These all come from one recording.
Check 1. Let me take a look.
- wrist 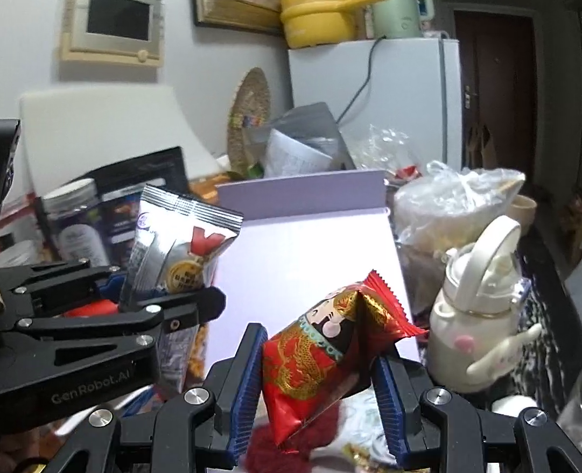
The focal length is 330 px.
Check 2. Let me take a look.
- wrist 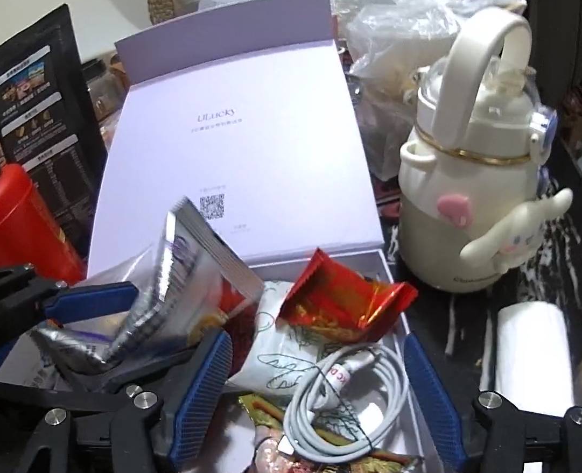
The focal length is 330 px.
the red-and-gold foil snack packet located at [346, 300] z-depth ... 0.155 meters
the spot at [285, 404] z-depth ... 0.160 meters
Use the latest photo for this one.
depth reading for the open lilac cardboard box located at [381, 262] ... 0.196 meters
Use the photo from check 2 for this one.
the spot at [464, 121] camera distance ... 0.140 meters
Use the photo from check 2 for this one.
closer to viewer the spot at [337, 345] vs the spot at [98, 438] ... the spot at [98, 438]
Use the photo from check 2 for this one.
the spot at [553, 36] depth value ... 1.855 meters
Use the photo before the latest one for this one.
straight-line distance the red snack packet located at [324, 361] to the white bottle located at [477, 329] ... 0.236 meters
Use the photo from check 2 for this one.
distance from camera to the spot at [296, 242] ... 0.210 meters
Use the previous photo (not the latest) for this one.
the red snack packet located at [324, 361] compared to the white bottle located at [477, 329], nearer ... the red snack packet
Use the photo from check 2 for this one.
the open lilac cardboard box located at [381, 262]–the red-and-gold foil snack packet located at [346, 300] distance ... 0.052 meters
